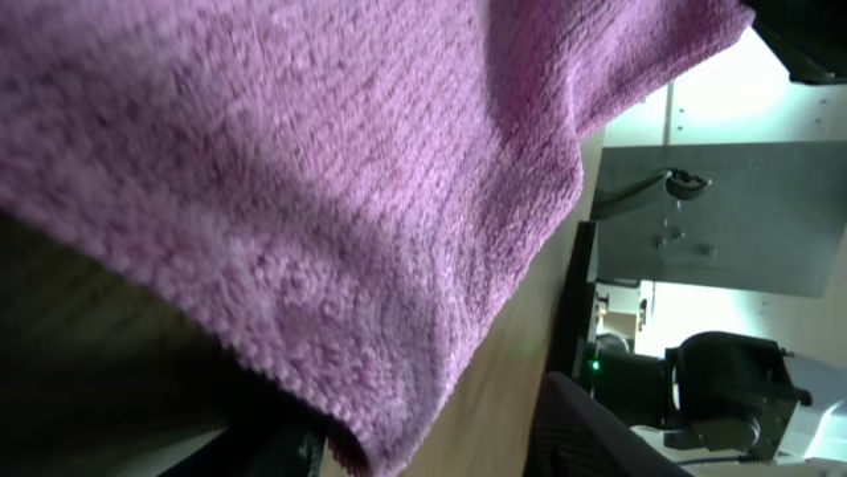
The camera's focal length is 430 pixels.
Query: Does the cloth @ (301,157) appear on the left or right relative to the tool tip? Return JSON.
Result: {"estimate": "left"}
